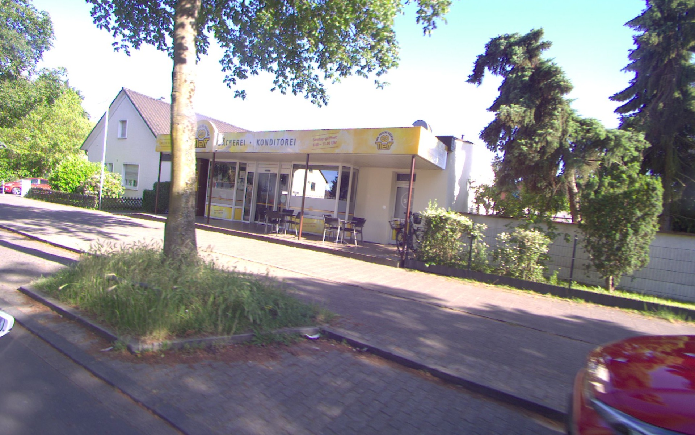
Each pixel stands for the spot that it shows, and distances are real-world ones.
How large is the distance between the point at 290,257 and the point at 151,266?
4297 mm

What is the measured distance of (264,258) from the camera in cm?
859

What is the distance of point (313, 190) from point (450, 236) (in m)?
6.26

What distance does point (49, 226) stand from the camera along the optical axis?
35.2ft

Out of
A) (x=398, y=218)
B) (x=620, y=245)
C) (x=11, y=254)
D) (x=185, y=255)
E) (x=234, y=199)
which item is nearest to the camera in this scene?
(x=185, y=255)

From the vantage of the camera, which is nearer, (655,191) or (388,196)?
(655,191)

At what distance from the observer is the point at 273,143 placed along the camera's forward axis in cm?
1180

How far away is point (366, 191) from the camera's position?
12996 millimetres

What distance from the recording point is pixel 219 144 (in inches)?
522

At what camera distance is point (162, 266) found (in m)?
4.96

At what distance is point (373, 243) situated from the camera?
12.6 metres

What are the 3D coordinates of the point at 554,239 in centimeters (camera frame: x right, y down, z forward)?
(530, 32, 925)

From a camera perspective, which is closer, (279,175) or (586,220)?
(586,220)

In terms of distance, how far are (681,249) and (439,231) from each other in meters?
5.91

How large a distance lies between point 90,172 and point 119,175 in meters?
1.47

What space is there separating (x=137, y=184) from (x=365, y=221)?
15.4 meters

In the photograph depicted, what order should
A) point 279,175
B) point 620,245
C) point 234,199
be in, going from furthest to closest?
1. point 234,199
2. point 279,175
3. point 620,245

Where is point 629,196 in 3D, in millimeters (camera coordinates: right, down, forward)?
(6062, -640, 7729)

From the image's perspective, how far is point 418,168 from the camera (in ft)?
38.5

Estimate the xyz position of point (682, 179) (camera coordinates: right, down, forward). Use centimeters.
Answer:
(953, -131, 1020)

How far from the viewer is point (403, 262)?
934cm

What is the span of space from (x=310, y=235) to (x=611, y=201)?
8821 millimetres
